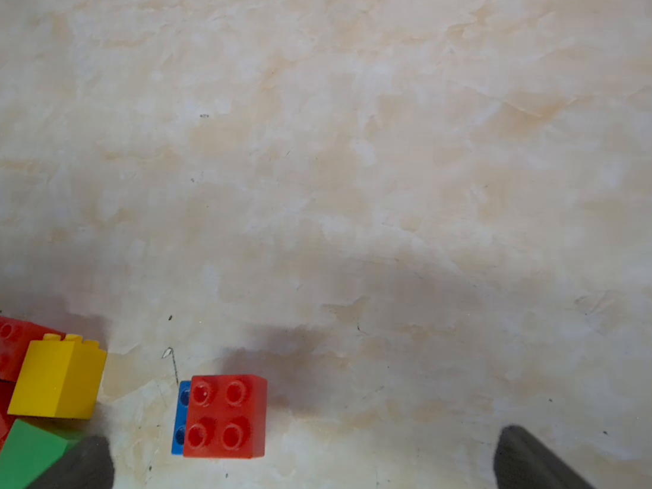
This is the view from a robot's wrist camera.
Suppose two grippers wait at opposite side edges of the image. Which one, right or left, has the longer reach to the yellow brick at [63, 368]?
right
If a card slides sideways across the lens and the red square at [229, 398] is still visible after the yellow brick at [63, 368] is hidden, which side did the card come from, right or left?
left
